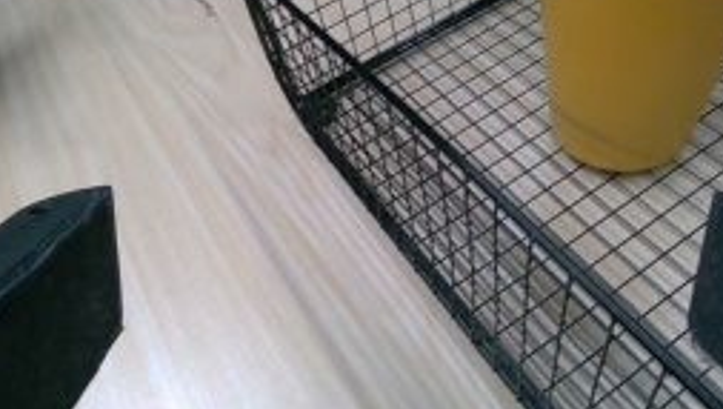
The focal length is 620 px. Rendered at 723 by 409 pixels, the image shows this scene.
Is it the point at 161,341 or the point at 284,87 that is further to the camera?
the point at 284,87

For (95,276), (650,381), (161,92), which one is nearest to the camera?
(95,276)

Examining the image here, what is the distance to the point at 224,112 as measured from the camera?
0.354m

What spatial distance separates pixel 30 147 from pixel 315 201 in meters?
0.195

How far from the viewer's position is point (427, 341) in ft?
0.815

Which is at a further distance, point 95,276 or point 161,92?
point 161,92

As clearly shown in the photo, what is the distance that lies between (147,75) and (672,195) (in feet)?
1.007

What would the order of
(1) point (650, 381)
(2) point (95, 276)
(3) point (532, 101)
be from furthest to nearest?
(3) point (532, 101) → (1) point (650, 381) → (2) point (95, 276)

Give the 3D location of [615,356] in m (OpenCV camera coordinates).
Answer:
(0.091, 0.054, 0.230)

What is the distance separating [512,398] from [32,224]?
0.192m

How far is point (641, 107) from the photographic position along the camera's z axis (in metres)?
0.228

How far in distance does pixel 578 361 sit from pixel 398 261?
8.1 cm

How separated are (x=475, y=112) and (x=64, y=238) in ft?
0.854

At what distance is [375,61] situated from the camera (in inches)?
13.60

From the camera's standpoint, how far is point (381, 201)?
28.7 cm

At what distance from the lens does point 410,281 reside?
26.6cm

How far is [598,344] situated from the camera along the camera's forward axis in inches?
9.21

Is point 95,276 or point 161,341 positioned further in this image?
point 161,341

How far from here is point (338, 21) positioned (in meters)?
0.378

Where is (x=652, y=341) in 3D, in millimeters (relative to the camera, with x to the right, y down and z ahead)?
(57, 27, 126)

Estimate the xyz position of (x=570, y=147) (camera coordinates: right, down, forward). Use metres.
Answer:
(0.091, -0.025, 0.272)

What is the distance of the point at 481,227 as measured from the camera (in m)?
0.275

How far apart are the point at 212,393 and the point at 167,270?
0.226ft
